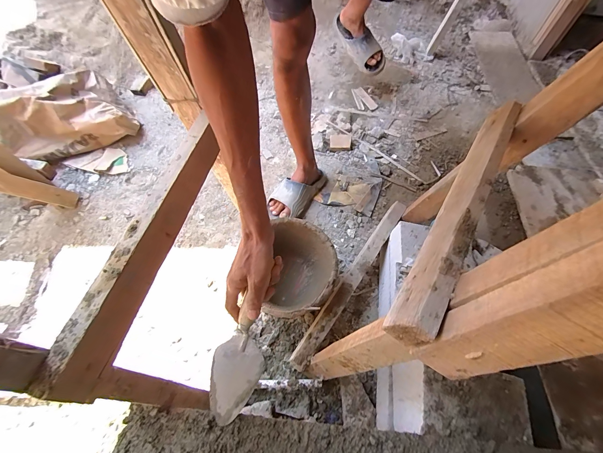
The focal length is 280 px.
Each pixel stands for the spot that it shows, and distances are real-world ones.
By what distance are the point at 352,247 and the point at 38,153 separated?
1.173 metres

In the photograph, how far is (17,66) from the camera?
125.0 centimetres

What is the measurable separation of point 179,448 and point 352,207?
78.5cm

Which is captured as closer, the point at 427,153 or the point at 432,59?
the point at 427,153

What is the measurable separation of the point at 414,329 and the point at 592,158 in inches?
57.19

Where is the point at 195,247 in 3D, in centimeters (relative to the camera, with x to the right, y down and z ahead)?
(-33.5, 6.6, 88.6)

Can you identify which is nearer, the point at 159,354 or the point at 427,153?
the point at 159,354

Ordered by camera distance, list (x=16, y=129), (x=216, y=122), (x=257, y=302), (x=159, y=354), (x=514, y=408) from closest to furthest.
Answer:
(x=216, y=122), (x=257, y=302), (x=514, y=408), (x=159, y=354), (x=16, y=129)

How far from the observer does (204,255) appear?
0.868m

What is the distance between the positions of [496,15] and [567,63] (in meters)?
0.549

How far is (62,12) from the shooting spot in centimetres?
169.9

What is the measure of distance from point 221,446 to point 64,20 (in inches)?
93.28

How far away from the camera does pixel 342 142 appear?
3.850ft

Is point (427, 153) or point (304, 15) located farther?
point (427, 153)

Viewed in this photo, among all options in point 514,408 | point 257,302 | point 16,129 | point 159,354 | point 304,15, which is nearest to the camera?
point 257,302

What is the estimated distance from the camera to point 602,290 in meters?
0.160

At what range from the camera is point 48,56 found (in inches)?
52.59

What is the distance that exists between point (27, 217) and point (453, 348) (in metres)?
1.338

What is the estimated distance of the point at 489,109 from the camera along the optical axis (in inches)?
54.26

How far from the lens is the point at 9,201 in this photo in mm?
1046

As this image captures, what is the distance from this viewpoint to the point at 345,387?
68.5cm

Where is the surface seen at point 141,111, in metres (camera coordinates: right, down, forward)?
(-0.711, -0.508, 1.240)

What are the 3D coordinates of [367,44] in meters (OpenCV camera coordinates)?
(0.270, -0.748, 1.149)
